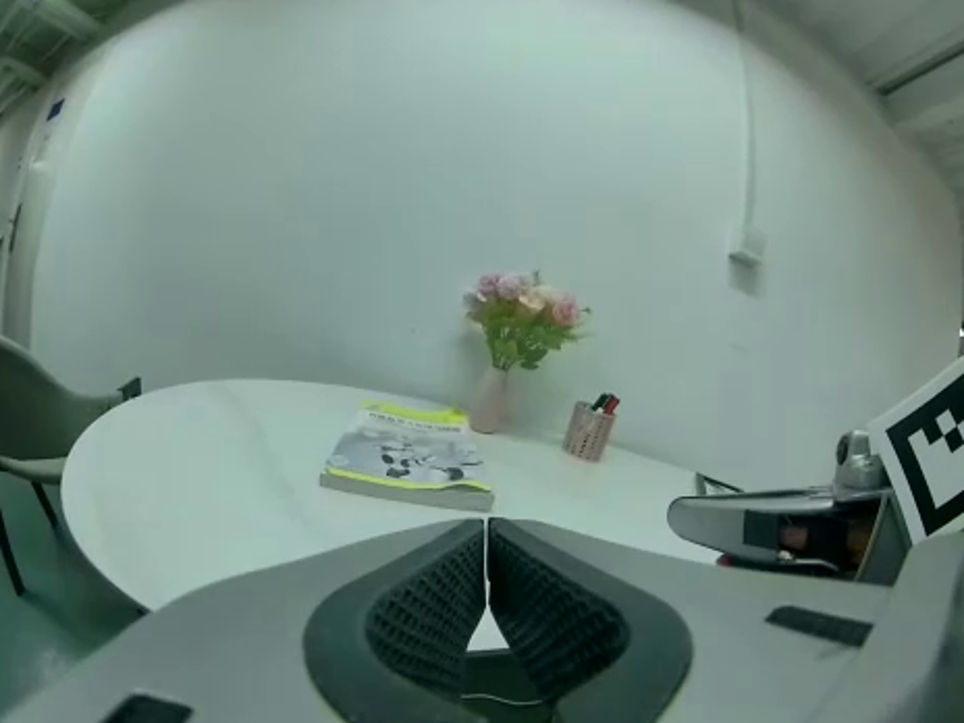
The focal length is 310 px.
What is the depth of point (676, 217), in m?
0.678
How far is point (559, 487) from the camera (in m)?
0.452
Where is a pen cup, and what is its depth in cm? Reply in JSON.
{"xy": [591, 429], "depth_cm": 57.9}
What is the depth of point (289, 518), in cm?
23.9
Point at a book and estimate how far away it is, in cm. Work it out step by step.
Position in the image: (406, 456)
Edge pixels: (338, 441), (482, 463)
Apparent span = sqrt((482 - 338)^2 + (463 - 441)^2) = 146 px
Real span: about 19.0 cm
Depth = focal length * real span / apparent span = 310 * 19.0 / 146 = 40.3 cm
